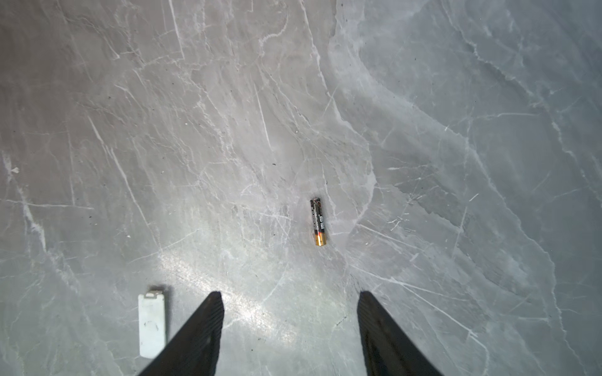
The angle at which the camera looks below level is 88°.
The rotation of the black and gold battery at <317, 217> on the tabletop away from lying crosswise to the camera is 83°.
